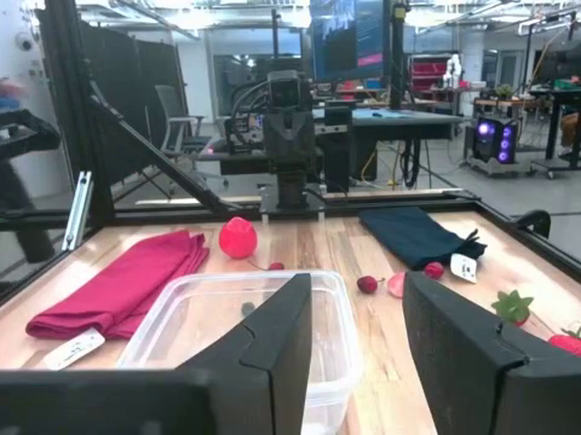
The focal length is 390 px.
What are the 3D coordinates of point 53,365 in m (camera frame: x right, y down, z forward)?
(-0.224, 0.141, 0.387)

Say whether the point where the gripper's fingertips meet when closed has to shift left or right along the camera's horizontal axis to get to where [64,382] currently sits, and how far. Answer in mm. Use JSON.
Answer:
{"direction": "left", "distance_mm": 39}

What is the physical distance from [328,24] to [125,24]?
385.3 cm

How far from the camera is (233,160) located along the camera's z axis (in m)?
1.11

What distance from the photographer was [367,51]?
106.5 centimetres

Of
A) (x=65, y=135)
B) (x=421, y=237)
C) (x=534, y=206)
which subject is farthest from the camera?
(x=534, y=206)

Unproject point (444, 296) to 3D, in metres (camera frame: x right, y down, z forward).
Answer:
(0.034, 0.018, 0.085)

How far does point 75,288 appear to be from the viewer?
54.3 cm

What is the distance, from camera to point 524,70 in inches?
174.35

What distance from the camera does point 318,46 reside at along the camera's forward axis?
1.31 meters

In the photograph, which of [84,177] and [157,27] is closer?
[84,177]

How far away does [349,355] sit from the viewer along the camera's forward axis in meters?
0.27

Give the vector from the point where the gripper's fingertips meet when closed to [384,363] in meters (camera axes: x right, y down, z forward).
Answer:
(0.069, 0.117, 0.252)

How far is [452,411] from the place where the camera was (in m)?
0.07

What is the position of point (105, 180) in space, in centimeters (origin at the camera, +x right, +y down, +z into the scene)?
(-34.0, -6.8, 75.4)

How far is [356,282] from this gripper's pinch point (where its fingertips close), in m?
0.42

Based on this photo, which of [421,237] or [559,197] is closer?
[421,237]

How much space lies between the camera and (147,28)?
169.74 inches

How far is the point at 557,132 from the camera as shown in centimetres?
413.2

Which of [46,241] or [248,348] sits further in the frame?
[46,241]

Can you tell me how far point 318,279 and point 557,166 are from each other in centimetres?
481.4

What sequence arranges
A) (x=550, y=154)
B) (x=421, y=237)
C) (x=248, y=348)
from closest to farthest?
(x=248, y=348)
(x=421, y=237)
(x=550, y=154)

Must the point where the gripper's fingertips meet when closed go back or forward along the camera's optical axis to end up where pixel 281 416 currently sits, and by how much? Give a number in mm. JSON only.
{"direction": "back", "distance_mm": 45}

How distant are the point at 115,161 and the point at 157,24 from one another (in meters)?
4.17

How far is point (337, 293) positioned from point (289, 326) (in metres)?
0.30

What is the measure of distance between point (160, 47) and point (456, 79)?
10.728ft

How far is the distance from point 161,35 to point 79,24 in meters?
4.15
